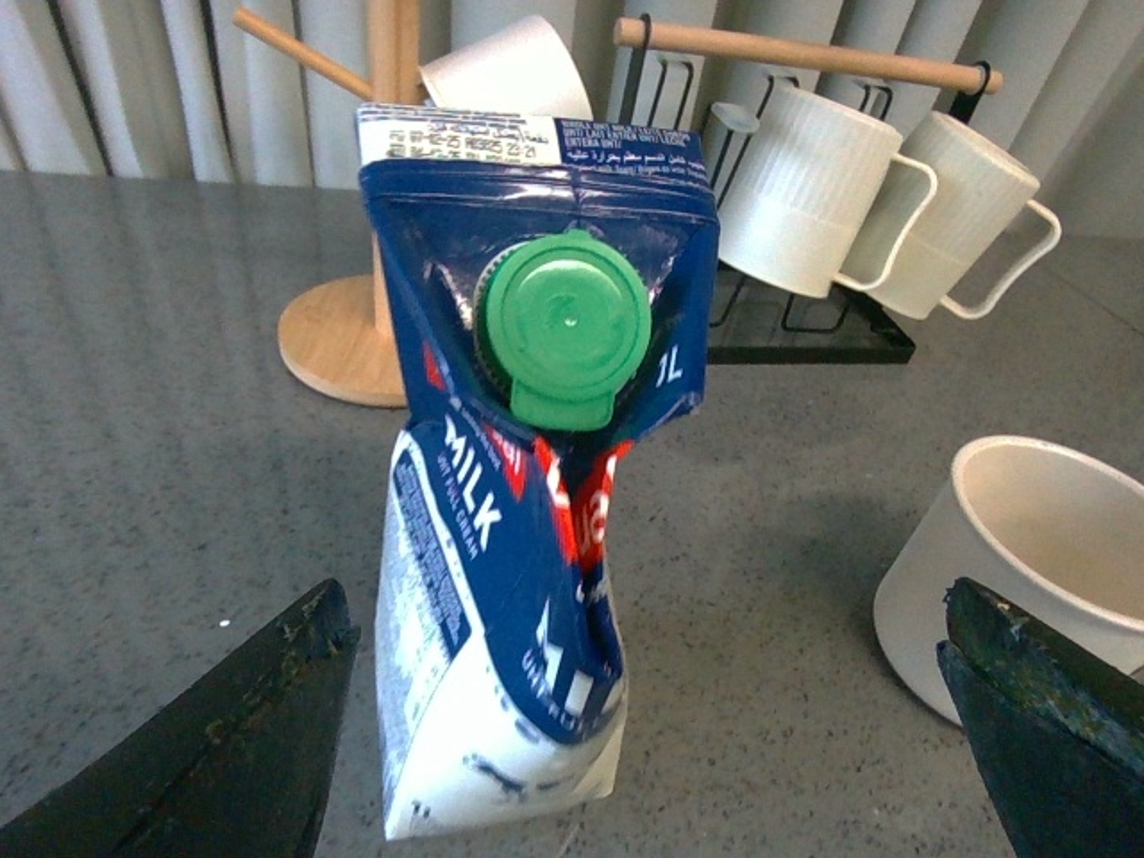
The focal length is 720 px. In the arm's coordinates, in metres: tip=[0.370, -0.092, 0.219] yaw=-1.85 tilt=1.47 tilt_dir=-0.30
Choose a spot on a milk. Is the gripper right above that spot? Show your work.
Milk: pixel (517, 537)
Going straight down, the gripper lands at: (603, 689)
Offset right in the image ~ -0.016 m
Offset up in the image ~ 0.036 m
Image right, in the arm's axes = (cos(yaw), sin(yaw)) = (cos(-1.85), sin(-1.85)) = (-0.276, -0.961)
Image up, in the arm's axes = (-sin(yaw), cos(yaw)) = (0.961, -0.276)
Move = offset right * image right + offset up * image up = -0.016 * (-0.276, -0.961) + 0.036 * (0.961, -0.276) = (0.039, 0.005) m
Target = tip + move = (0.370, -0.092) + (0.039, 0.005) = (0.409, -0.087) m
Length of the move = sqrt(0.039**2 + 0.005**2) = 0.039 m
Lined up (within 0.02 m)? 0.039 >= 0.02, so no
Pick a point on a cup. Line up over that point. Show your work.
Cup: pixel (1019, 572)
Going straight down, the gripper lands at: (603, 689)
Offset right in the image ~ 0.148 m
Offset up in the image ~ 0.088 m
Image right, in the arm's axes = (cos(yaw), sin(yaw)) = (cos(-1.85), sin(-1.85)) = (-0.276, -0.961)
Image up, in the arm's axes = (-sin(yaw), cos(yaw)) = (0.961, -0.276)
Move = offset right * image right + offset up * image up = 0.148 * (-0.276, -0.961) + 0.088 * (0.961, -0.276) = (0.044, -0.167) m
Target = tip + move = (0.370, -0.092) + (0.044, -0.167) = (0.414, -0.259) m
Length of the move = sqrt(0.044**2 + (-0.167)**2) = 0.173 m
Lined up already (within 0.02 m)? 0.173 >= 0.02, so no
